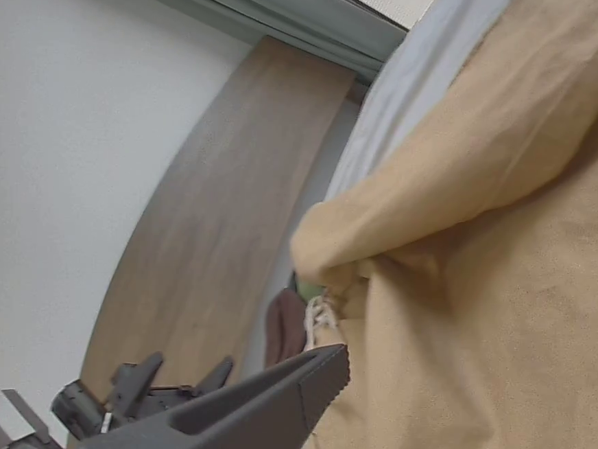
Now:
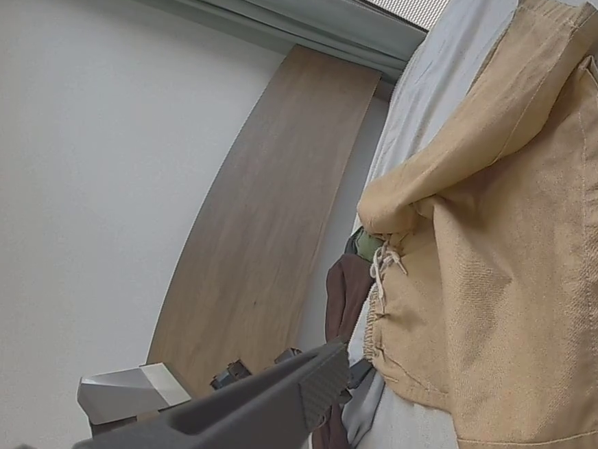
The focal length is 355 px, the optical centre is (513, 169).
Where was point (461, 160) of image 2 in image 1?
[415, 210]
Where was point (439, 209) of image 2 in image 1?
[377, 279]
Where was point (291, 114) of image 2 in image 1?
[252, 112]
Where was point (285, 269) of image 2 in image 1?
[230, 288]
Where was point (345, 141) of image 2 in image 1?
[309, 147]
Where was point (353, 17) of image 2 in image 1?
[329, 10]
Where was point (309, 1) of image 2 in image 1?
out of view
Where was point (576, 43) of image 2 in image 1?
out of view
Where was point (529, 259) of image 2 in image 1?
[529, 418]
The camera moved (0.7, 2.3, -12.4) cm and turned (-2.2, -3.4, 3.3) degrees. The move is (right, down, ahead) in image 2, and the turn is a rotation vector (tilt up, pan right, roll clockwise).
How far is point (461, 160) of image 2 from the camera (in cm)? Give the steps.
Match in image 1: (415, 210)
Lens distortion: small
Without the rotation = (415, 210) rotated by (2.2, 3.4, -3.3) degrees = (440, 201)
Shift in y = 201 - 160 = 41 px
Pixels from centre = 201 - 169 = 32 px
Depth = (focal length * move down - pixels from centre * move ahead) / shift = (355 * 2.3 - 32 * (-12.4)) / 41 = (816.5 - (-396.8)) / 41 = 1213.3 / 41 = 29.6 cm
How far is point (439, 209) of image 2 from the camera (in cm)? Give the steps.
Match in image 1: (377, 279)
Lens distortion: too large to triangulate
Depth: about 31.9 cm
